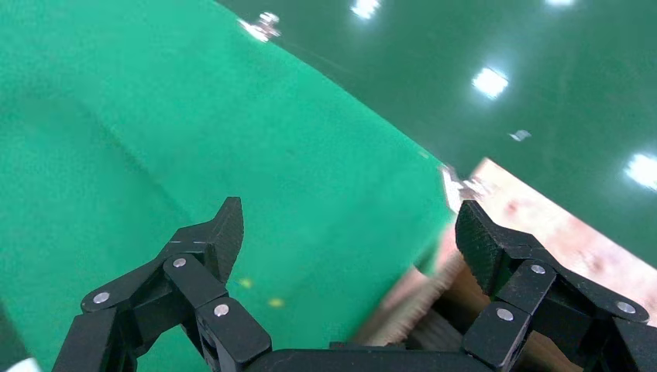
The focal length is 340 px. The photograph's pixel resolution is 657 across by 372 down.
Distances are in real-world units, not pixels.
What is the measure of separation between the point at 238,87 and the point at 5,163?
0.424 m

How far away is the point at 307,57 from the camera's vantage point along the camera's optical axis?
60.1cm

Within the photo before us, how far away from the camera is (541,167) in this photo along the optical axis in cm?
49.4

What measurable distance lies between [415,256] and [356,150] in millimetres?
177

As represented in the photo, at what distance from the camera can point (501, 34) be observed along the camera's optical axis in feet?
1.904

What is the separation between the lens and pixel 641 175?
47.6cm

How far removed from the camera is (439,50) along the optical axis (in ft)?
1.908

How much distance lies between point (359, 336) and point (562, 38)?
0.583 metres

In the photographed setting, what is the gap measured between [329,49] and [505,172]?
0.360 metres

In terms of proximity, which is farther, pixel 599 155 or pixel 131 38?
pixel 131 38

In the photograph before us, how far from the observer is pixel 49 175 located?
56.5cm

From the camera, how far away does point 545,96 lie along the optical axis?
53.2 centimetres

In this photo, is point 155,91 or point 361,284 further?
point 155,91

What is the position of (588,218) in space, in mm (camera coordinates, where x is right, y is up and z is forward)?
(357, -39, 463)

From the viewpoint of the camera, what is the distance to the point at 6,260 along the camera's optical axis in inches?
19.86

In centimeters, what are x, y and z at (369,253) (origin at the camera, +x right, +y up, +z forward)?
(5.3, -8.6, 45.6)

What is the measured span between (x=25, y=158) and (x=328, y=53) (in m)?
0.562

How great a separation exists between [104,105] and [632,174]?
2.853ft

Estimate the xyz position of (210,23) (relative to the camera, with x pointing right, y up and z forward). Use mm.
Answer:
(-241, 333, 673)

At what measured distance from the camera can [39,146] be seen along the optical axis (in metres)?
0.591
